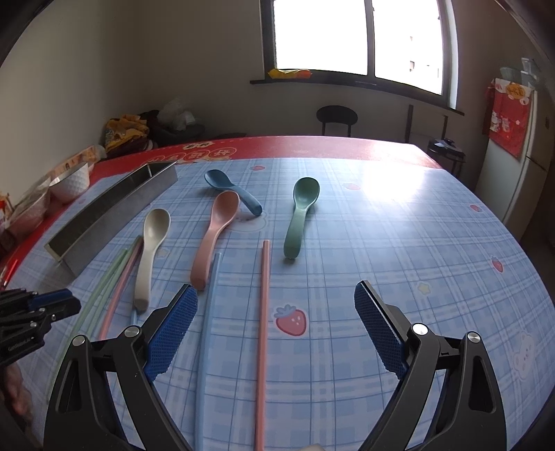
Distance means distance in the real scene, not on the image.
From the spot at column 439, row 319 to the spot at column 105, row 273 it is 36 centimeters.
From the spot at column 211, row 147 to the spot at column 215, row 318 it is 51 centimeters.
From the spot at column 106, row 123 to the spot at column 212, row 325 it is 128 centimeters.
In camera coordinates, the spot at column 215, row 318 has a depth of 16 centimeters.
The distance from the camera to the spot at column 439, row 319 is 14 centimeters.
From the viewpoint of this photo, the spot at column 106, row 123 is 81 centimeters away.
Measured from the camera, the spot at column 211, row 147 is 56 centimeters away.
